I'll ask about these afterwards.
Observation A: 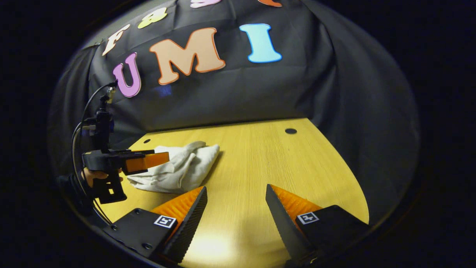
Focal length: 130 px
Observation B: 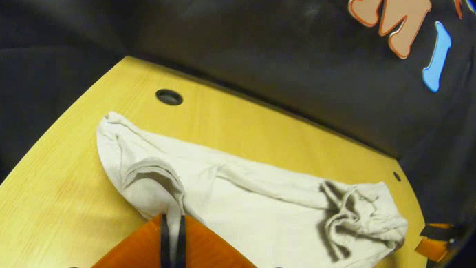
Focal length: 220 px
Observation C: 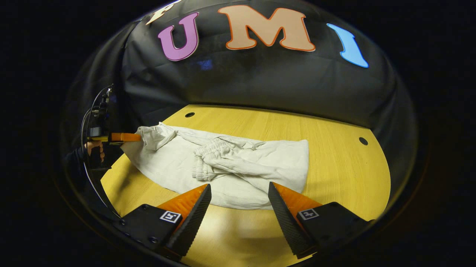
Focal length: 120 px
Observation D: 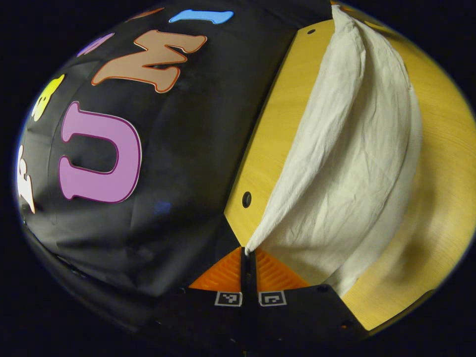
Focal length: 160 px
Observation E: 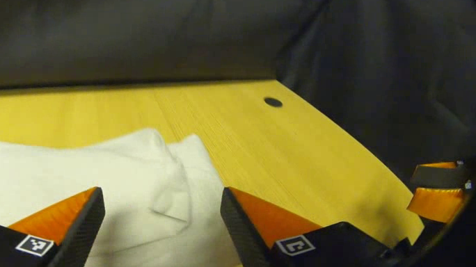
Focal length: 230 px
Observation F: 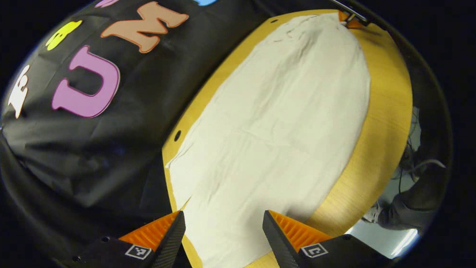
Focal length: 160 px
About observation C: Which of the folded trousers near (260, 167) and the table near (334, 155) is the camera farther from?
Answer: The table.
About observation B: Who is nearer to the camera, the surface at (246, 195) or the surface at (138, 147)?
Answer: The surface at (138, 147).
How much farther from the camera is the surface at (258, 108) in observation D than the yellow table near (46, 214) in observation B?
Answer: 0.421 m.
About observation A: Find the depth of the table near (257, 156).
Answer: About 0.429 m.
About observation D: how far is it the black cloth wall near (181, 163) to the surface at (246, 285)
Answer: About 0.473 m.
